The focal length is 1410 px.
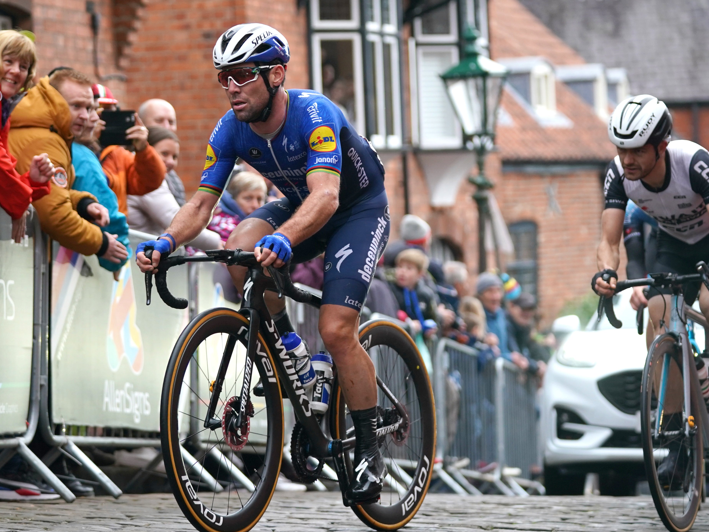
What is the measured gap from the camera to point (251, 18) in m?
20.2

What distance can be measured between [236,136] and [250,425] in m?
1.20

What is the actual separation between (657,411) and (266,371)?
203cm

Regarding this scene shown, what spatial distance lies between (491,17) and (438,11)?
14069mm

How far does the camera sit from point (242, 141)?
5.86 m

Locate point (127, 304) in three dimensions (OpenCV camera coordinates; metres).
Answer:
(-1.33, 0.23, 8.20)

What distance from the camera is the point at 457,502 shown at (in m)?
8.47

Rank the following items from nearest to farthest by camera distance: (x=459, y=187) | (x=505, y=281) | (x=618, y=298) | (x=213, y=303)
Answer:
1. (x=213, y=303)
2. (x=618, y=298)
3. (x=505, y=281)
4. (x=459, y=187)

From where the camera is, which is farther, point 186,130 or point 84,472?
point 186,130

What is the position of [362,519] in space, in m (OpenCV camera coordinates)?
(0.03, 1.11, 6.17)

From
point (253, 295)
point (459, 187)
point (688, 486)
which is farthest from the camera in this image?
point (459, 187)

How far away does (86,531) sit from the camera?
5.83 meters

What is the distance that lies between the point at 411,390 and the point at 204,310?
115cm

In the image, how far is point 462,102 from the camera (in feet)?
62.2

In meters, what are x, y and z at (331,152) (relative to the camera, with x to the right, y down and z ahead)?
(-0.09, -0.46, 5.67)

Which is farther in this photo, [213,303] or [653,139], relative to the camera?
[213,303]

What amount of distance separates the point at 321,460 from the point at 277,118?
1.46 metres

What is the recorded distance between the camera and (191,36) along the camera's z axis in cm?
1996

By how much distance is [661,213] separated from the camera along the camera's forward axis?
733 centimetres

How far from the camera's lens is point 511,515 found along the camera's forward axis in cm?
728

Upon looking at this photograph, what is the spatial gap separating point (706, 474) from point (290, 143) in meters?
3.06

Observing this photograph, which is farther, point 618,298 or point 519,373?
point 519,373

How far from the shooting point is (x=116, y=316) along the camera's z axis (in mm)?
8062
